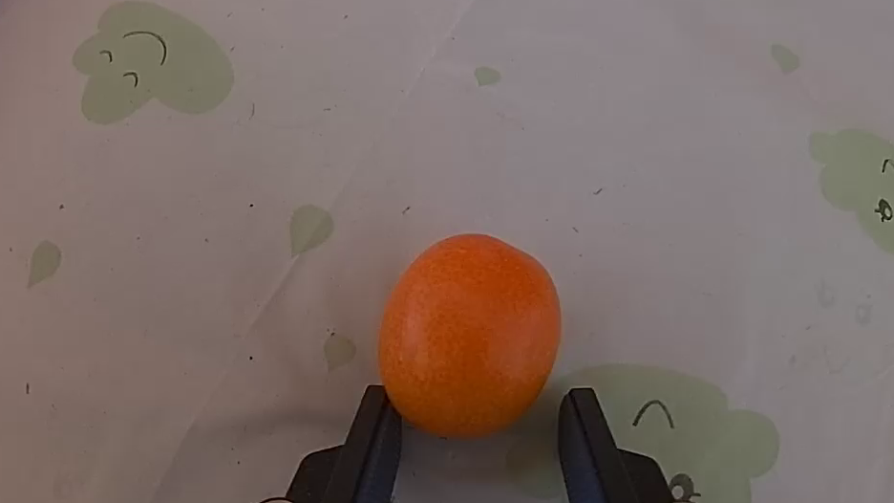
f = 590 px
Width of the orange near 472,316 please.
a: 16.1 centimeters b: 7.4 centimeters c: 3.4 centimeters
c
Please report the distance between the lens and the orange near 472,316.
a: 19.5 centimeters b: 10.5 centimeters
b
